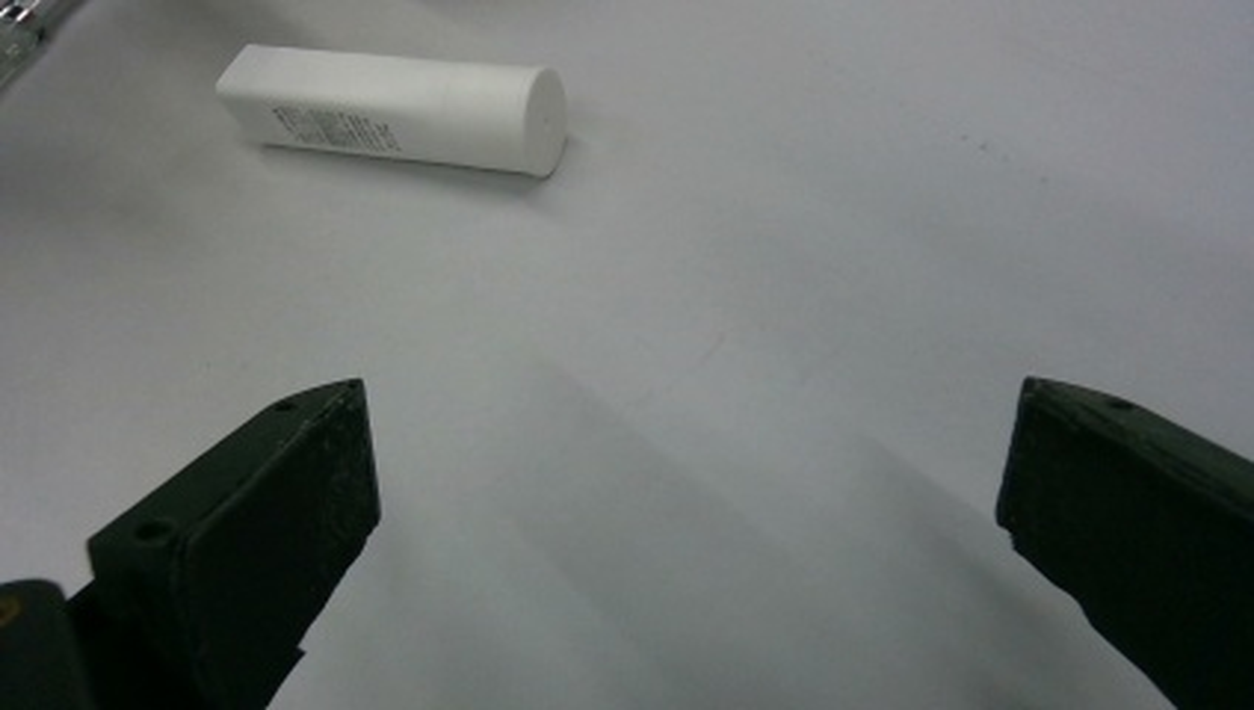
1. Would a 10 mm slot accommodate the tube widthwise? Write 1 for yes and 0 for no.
0
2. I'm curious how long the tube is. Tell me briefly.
Approximately 92 mm.
